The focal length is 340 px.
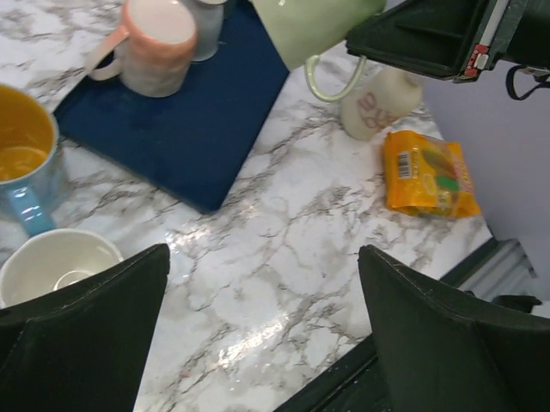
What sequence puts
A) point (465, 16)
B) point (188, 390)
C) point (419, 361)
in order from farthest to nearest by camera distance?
point (188, 390) → point (465, 16) → point (419, 361)

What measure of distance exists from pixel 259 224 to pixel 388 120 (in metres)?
0.263

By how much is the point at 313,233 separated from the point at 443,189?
24.3cm

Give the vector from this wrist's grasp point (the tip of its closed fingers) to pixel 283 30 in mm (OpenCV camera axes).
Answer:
(11, -149, 92)

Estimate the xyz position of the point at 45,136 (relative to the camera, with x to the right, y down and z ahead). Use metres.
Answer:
(-0.214, -0.067, 0.306)

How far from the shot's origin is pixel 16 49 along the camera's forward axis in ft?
1.248

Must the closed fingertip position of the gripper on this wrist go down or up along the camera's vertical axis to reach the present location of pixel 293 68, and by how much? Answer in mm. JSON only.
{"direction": "up", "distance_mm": 132}

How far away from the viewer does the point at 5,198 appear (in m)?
0.257

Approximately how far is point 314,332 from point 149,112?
35.9 centimetres

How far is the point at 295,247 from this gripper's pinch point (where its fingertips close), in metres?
0.326

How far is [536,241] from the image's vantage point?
67.5cm

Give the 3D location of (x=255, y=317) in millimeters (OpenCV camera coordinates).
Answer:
(-27, 134, 420)

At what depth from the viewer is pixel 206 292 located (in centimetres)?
40.2

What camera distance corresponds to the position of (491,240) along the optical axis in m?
0.686

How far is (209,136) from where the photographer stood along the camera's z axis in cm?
45.8

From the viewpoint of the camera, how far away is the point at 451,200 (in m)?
0.566

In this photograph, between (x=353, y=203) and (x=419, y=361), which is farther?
(x=353, y=203)

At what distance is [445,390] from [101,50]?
422 mm

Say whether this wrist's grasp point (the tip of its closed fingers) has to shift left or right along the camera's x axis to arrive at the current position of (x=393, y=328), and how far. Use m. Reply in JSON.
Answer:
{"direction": "right", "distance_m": 0.043}

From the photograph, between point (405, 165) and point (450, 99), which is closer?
point (405, 165)

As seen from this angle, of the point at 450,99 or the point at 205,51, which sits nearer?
the point at 205,51

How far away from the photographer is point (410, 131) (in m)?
0.563

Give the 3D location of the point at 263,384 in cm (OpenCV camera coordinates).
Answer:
(-1.7, 20.9, 40.2)

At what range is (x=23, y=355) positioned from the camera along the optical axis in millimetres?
65

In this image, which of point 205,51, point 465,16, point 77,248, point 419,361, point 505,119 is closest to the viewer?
point 419,361

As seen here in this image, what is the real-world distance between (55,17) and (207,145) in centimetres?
23.8

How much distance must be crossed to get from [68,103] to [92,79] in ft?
0.145
